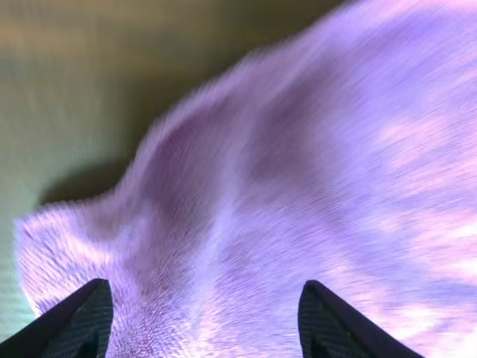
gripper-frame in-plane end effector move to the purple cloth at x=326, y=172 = 5.3 centimeters to the right; 1.5 centimeters up
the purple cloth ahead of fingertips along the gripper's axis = 5.5 centimeters
